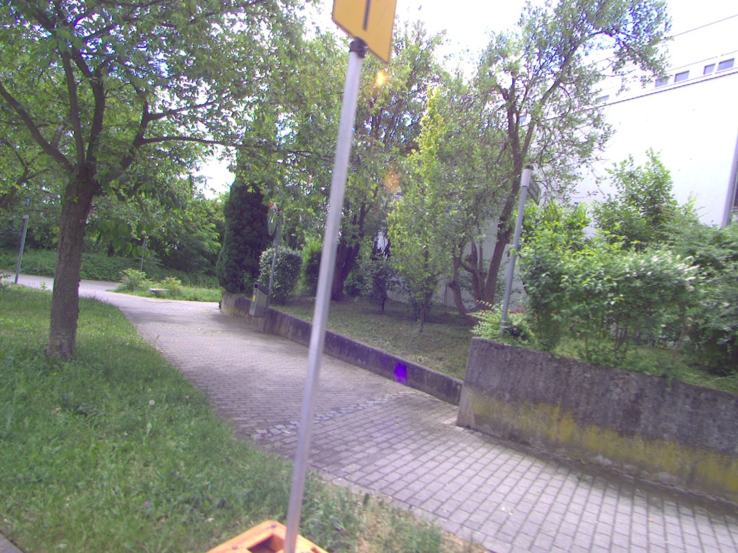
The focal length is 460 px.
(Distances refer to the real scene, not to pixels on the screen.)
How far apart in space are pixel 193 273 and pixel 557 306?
29.9 meters

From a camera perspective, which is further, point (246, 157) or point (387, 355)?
point (387, 355)

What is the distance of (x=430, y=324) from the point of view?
10915 mm

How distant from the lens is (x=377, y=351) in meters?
7.90

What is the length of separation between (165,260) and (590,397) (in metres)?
30.4

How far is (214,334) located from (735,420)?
9265mm

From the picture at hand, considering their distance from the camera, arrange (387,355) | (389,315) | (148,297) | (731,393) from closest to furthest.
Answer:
(731,393)
(387,355)
(389,315)
(148,297)

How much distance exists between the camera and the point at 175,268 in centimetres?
3085

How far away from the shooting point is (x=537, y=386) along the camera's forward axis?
4748 millimetres

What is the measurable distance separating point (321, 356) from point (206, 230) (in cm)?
2695

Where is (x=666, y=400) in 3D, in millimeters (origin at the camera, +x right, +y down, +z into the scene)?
(2783, 1113, 4179)

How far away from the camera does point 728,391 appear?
4.63 metres

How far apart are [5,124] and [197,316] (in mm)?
7864

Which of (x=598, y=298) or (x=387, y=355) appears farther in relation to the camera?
(x=387, y=355)

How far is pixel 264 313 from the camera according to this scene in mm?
11863

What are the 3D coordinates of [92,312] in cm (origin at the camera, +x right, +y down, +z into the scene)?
(-665, 83, 1104)

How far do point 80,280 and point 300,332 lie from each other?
557 centimetres

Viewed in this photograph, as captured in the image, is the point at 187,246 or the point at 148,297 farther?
the point at 187,246

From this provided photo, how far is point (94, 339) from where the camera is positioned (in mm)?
7238

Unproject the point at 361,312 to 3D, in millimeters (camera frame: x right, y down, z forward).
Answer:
(-201, 938, 12274)

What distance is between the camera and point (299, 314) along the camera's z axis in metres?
12.0

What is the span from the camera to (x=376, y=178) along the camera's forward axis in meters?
6.82

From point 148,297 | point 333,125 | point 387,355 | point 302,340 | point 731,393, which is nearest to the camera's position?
point 333,125
